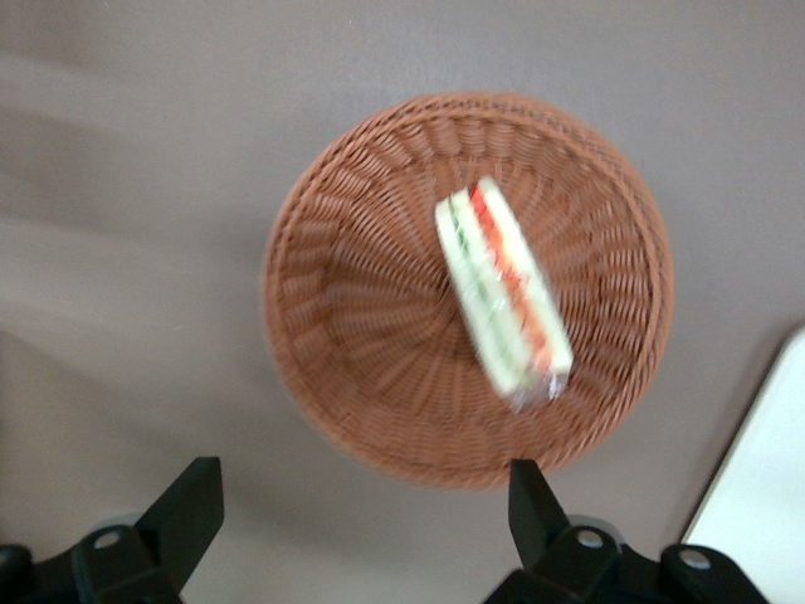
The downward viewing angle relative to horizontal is 75°.
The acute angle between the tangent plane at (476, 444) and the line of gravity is 39°.
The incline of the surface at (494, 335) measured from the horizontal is 42°.
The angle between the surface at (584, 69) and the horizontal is 0°.
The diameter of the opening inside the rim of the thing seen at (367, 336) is 27.5 centimetres.
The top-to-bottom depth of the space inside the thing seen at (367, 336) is 4.6 centimetres.
